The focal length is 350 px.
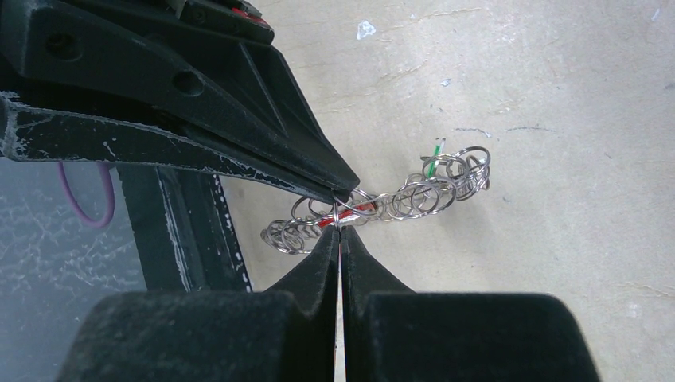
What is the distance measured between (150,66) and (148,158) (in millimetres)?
36

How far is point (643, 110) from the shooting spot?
9.71 inches

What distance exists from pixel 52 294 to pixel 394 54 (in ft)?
1.455

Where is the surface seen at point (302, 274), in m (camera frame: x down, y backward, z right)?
(0.020, -0.091, -0.011)

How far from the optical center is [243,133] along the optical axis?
129mm

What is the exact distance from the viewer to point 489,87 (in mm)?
274

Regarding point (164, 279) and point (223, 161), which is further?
point (164, 279)

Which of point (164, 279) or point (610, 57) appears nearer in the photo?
point (610, 57)

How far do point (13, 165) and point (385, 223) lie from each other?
1.441ft

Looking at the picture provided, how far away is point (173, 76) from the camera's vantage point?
110 millimetres

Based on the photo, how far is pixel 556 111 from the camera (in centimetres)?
26.1

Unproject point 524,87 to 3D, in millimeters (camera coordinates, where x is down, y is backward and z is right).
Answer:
(-85, -267, 141)

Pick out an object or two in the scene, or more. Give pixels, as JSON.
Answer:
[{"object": "green key", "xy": [434, 165]}]

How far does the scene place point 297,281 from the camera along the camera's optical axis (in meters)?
0.085

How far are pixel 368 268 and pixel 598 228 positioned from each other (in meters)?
0.240

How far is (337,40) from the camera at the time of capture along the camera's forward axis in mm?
308

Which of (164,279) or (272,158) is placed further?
(164,279)

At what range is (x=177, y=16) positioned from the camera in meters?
0.125
